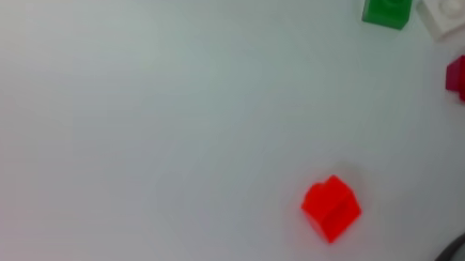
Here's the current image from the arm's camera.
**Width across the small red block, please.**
1.9 centimeters

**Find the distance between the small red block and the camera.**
21.8 centimeters

